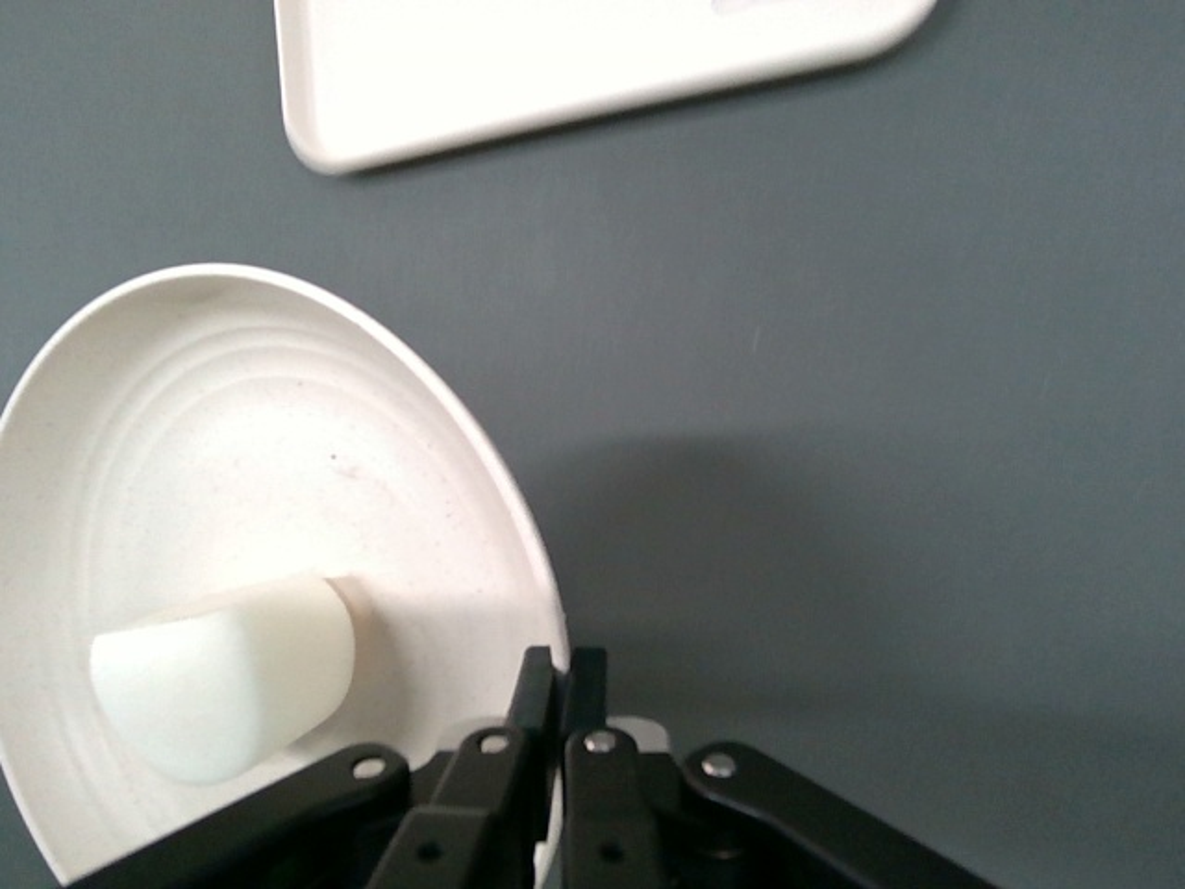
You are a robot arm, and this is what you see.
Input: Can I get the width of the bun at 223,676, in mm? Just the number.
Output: 37
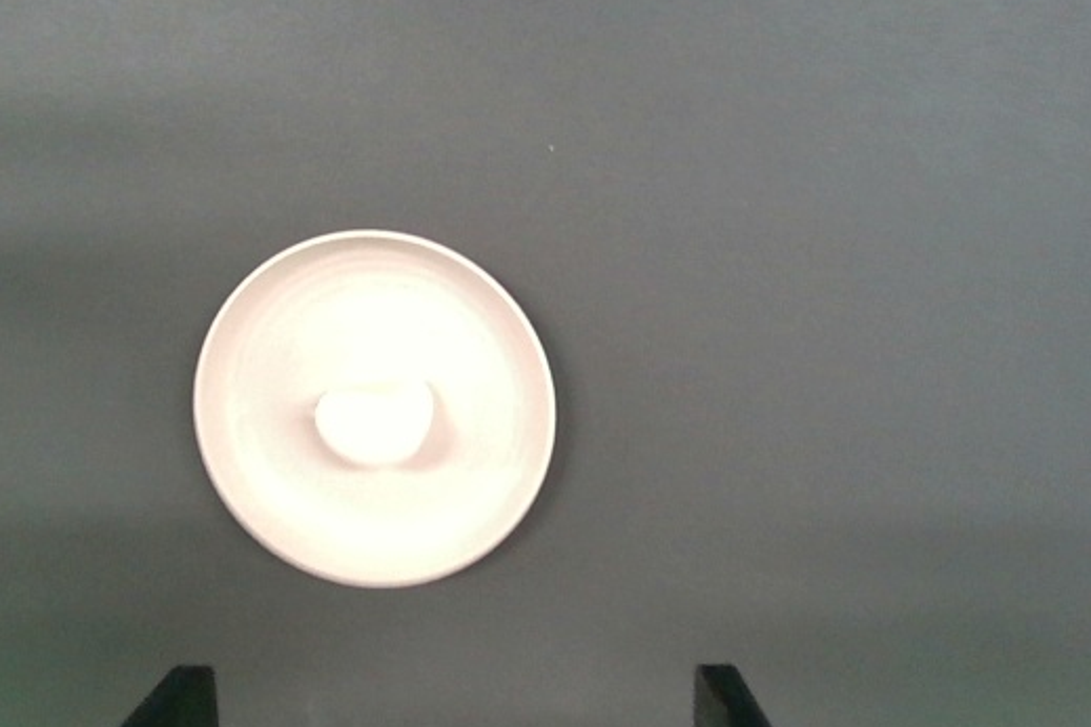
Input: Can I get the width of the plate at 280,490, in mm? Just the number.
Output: 196
